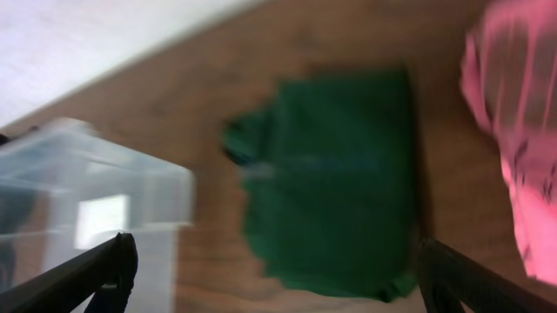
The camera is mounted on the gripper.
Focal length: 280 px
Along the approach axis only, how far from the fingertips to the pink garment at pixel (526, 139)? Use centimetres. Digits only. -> 7.0
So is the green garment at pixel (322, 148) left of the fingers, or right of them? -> right
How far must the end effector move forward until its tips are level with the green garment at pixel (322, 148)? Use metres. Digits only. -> 0.154
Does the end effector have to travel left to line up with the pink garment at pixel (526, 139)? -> no
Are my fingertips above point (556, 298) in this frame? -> yes
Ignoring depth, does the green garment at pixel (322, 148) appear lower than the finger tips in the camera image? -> no
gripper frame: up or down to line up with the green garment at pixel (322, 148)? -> down
